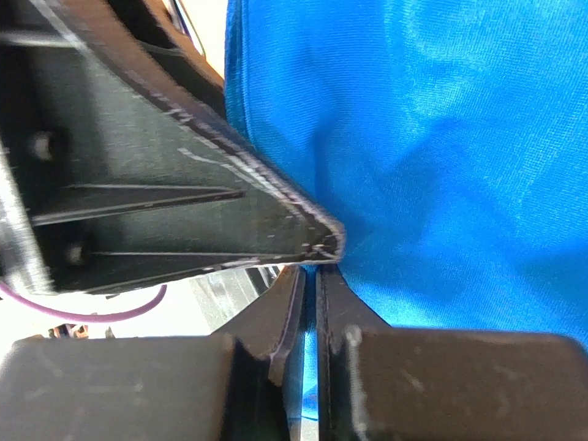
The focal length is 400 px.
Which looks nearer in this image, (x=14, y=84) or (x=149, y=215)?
(x=14, y=84)

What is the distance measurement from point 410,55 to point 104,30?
8.4 centimetres

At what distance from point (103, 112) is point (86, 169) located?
1.7 centimetres

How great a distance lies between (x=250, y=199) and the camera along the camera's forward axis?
0.360 ft

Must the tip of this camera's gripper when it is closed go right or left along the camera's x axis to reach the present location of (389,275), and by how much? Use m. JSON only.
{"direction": "right", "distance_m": 0.029}

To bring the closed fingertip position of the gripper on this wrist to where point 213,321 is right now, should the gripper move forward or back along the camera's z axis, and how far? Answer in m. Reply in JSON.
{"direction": "forward", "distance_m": 0.205}

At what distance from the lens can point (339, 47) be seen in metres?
0.128

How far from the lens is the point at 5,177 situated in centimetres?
9.0

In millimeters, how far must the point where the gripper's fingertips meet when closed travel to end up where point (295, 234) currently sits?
36

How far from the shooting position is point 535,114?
0.332 feet

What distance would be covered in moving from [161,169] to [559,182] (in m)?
0.105

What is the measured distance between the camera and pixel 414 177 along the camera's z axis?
0.129 meters

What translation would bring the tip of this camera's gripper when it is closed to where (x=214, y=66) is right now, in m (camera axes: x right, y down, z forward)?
(-0.052, -0.108, 0.085)

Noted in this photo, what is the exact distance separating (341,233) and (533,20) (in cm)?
7.4

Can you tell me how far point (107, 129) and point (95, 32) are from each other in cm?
2.2

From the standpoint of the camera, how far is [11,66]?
85mm

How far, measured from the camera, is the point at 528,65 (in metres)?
0.098

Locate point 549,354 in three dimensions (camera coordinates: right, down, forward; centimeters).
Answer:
(2.1, 1.1, 3.2)

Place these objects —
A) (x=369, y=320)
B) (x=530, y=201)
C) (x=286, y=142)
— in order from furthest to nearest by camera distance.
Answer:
(x=286, y=142)
(x=530, y=201)
(x=369, y=320)

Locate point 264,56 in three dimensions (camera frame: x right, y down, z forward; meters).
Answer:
(-0.009, -0.052, 0.124)

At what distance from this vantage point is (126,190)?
106mm

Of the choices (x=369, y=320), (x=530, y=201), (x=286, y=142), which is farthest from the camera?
(x=286, y=142)

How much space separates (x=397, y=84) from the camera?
0.125 m

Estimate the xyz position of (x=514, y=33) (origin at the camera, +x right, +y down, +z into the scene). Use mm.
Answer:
(56, -48, 98)

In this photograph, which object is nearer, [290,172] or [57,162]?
[57,162]

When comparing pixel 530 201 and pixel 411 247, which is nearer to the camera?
pixel 530 201

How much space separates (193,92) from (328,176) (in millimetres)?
51
